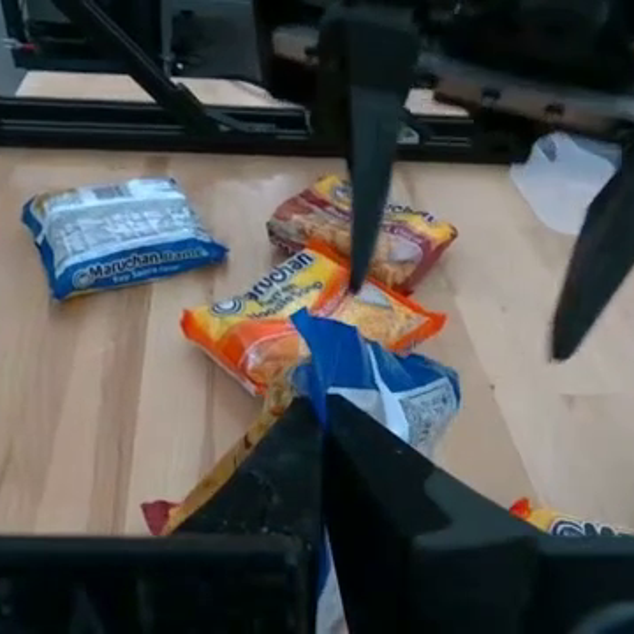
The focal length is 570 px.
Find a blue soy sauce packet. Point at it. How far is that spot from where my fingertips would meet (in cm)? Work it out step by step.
Where the fingertips would meet: at (313, 417), depth: about 10.9 cm
Blue soy sauce packet: at (120, 236), depth: about 41.4 cm
Forward = object depth - fingertip depth = 41.4 - 10.9 = 30.5 cm
Right of the fingertips: about -11.0 cm
Down from the fingertips: about -7.8 cm
Total distance = sqrt(forward^2 + right^2 + down^2) = sqrt(30.5^2 + (-11.0)^2 + (-7.8)^2) = 33.3 cm
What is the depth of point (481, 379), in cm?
38.6
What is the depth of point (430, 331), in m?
0.39
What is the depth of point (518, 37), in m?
0.17
